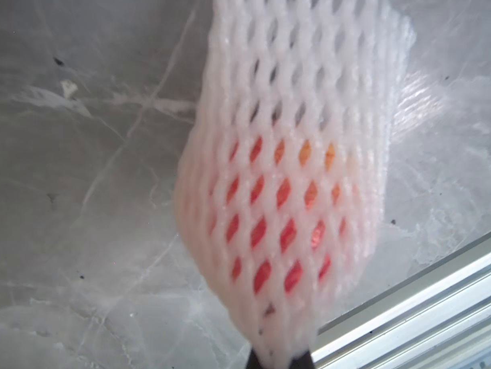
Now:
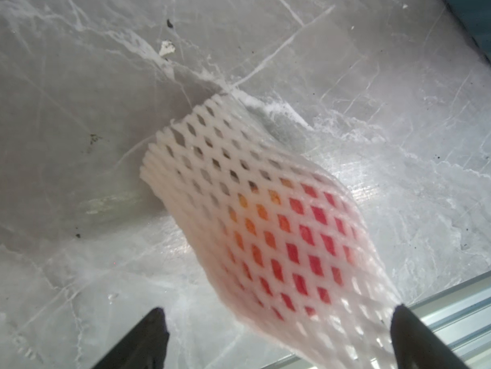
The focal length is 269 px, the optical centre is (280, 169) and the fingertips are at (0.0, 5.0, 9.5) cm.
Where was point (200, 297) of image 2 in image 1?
[209, 298]
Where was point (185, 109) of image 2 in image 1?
[116, 141]
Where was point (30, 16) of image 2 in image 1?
out of view
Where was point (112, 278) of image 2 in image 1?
[126, 301]
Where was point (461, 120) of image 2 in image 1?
[472, 14]
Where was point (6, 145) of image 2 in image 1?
out of view
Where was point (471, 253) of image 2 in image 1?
out of view
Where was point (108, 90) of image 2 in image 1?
[39, 150]
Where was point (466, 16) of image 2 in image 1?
out of view
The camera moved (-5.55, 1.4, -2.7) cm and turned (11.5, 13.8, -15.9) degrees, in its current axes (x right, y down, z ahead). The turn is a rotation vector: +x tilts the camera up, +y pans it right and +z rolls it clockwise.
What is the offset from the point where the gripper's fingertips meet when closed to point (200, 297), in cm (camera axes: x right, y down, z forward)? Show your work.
Same point in image 1: (209, 298)
Lens distortion: small
With the camera's turn undone = (209, 298) rotated by (-11.5, -13.8, 15.9) degrees = (66, 352)
Parallax in x = 66 - 200 = -134 px
Pixels from centre = 66 - 280 = -214 px
Depth = (focal length × move right - pixels from centre × move ahead) / parallax = (269 × (-5.55) - (-214) × (-2.7)) / (-134) = (-1492.95 - 577.8) / (-134) = -2070.75 / (-134) = 15.5 cm
Right of the camera ≈ -4.6 cm
Down from the camera ≈ 6.8 cm
From the fingertips = (right, down, depth) - fingertips = (-4.6, 6.8, 15.5) - (0.0, 5.0, 9.5) = (-4.6, 1.8, 6.0) cm
Would the fingertips close on that exact spot? no
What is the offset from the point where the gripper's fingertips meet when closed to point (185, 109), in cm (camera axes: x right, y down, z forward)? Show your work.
Same point in image 1: (116, 141)
Lens distortion: small
With the camera's turn undone = (116, 141) rotated by (-11.5, -13.8, 15.9) degrees = (25, 133)
Parallax in x = 25 - 185 = -160 px
Pixels from centre = 25 - 280 = -255 px
Depth = (focal length × move right - pixels from centre × move ahead) / parallax = (269 × (-5.55) - (-255) × (-2.7)) / (-160) = (-1492.95 - 688.5) / (-160) = -2181.45 / (-160) = 13.6 cm
Right of the camera ≈ -4.8 cm
Down from the camera ≈ -2.8 cm
From the fingertips = (right, down, depth) - fingertips = (-4.8, -2.8, 13.6) - (0.0, 5.0, 9.5) = (-4.8, -7.8, 4.1) cm
Would the fingertips close on that exact spot? no
